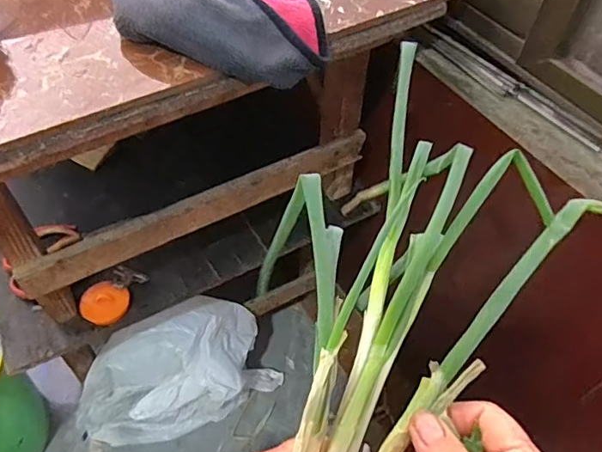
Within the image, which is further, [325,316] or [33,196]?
[33,196]

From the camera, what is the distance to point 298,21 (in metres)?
0.401

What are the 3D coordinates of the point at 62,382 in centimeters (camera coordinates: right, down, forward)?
(-40.9, 26.7, 88.3)

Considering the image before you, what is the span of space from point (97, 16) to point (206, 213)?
0.225 metres

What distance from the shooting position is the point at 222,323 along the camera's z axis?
742mm

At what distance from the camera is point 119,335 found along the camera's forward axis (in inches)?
28.07

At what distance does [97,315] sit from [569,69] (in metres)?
0.536

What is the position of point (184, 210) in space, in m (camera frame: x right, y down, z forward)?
(-0.125, -0.016, 0.553)

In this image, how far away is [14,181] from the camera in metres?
0.699

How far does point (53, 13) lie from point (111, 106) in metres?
0.157

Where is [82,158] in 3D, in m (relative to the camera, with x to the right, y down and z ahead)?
(-0.316, -0.097, 0.732)

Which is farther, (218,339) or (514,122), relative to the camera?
(218,339)

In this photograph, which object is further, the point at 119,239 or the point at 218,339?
the point at 218,339

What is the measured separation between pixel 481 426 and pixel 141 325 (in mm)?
521

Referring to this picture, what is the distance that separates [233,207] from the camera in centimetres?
58.8

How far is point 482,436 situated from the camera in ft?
0.933

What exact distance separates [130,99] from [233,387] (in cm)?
46.1

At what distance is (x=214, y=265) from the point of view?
0.650 m

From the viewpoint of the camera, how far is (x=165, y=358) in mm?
683

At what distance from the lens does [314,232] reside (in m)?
0.315

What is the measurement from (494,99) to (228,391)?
1.603 feet

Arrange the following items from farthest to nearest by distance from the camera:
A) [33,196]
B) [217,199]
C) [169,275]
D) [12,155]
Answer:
[33,196] > [169,275] > [217,199] > [12,155]

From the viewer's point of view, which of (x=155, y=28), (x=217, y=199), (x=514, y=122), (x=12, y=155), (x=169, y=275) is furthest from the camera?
(x=169, y=275)
